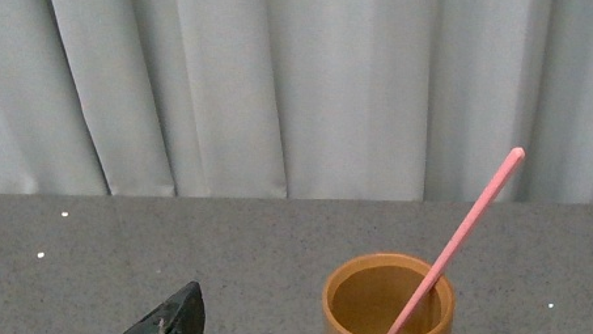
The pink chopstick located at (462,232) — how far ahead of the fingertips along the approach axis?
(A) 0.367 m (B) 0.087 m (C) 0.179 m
C
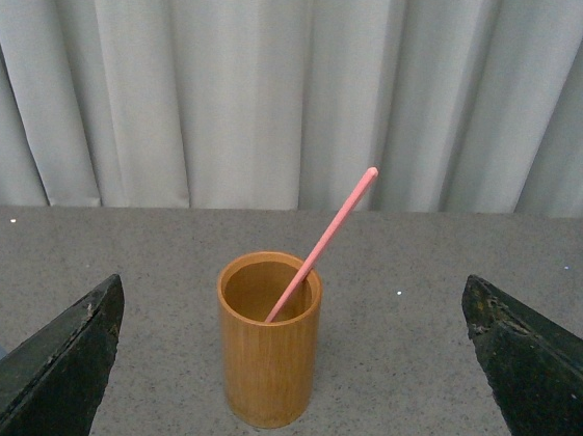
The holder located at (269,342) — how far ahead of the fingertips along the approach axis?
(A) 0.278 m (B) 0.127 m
B
